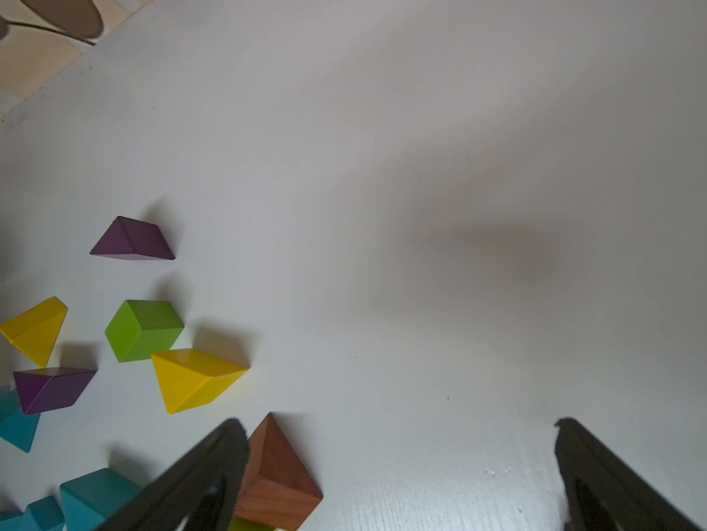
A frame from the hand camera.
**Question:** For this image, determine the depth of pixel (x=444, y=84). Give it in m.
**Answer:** 0.193 metres.

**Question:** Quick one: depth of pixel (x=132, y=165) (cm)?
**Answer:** 32.8 centimetres.

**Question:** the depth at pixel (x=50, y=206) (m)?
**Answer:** 0.380 metres.

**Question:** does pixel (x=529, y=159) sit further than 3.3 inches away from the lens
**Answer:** Yep.

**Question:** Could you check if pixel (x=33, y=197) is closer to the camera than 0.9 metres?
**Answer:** Yep.

